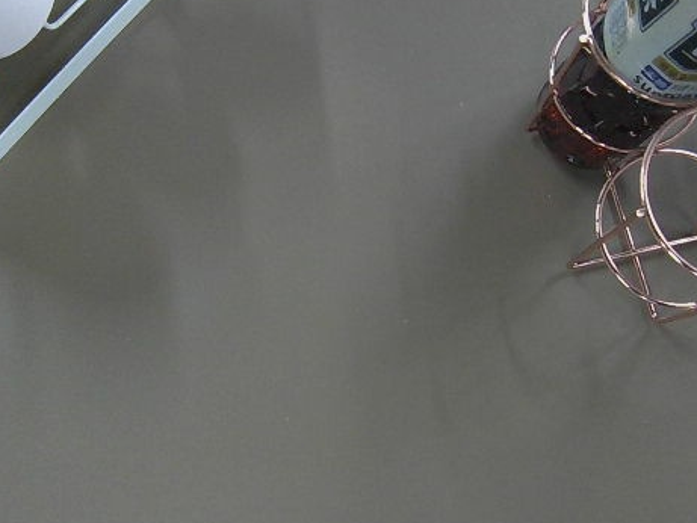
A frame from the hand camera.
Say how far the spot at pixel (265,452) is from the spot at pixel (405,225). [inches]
~6.0 in
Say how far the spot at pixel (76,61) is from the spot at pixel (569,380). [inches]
~13.6 in
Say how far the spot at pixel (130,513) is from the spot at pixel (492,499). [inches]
~7.7 in
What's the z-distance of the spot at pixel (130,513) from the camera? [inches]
~15.0 in
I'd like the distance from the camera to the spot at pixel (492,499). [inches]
~15.1 in
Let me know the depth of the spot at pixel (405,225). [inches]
~16.5 in
